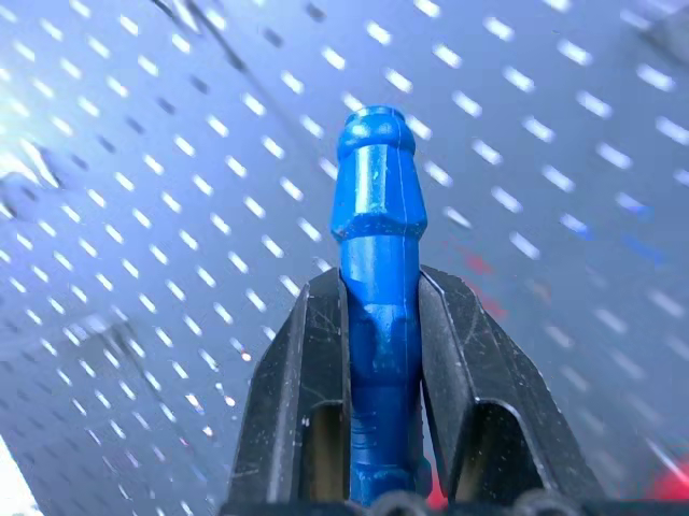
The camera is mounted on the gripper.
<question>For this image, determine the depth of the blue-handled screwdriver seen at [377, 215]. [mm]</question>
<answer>91 millimeters.</answer>
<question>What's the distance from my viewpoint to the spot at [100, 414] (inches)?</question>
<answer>10.5 inches.</answer>
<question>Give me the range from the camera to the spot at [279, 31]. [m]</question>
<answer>0.193 meters.</answer>
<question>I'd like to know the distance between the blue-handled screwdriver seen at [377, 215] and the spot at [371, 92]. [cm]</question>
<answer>11.9 centimeters.</answer>
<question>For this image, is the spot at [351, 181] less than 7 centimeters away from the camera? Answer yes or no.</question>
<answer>No.</answer>
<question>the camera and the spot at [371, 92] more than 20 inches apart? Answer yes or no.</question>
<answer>No.</answer>
